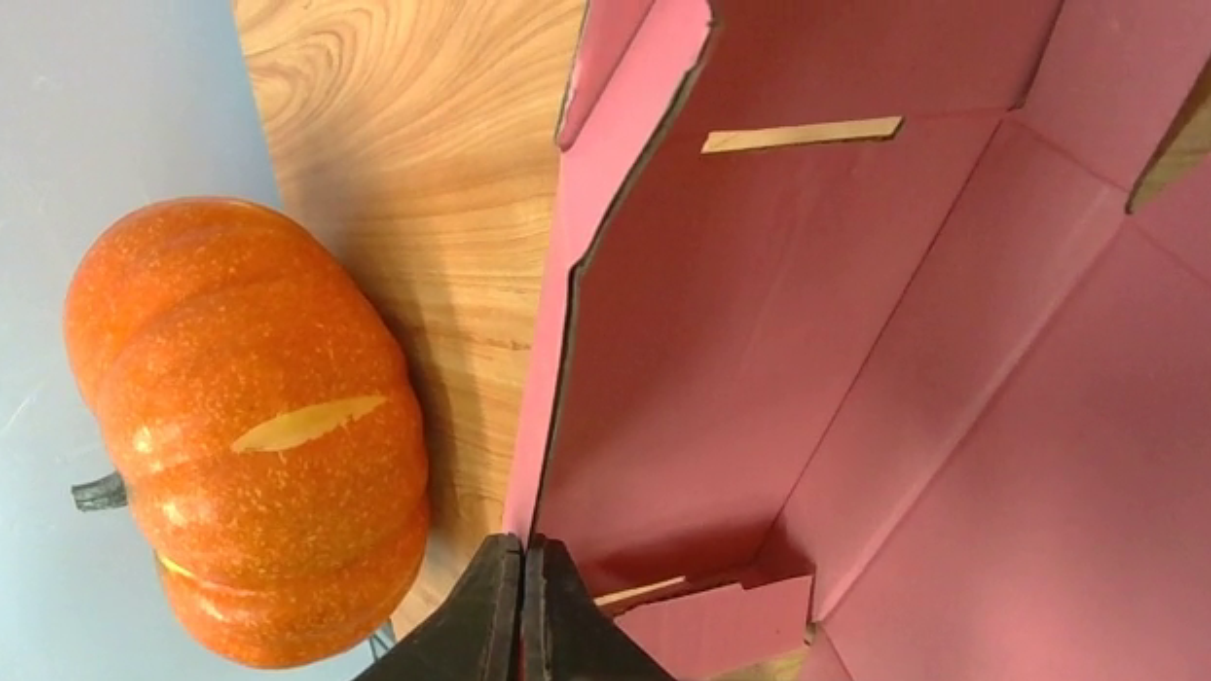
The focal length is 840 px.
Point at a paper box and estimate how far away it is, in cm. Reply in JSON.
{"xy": [931, 384], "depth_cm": 16.4}
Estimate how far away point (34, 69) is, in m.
0.473
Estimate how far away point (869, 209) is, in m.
0.145
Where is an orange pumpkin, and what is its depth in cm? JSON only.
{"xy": [238, 364], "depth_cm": 31.4}
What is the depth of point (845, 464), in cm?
18.3
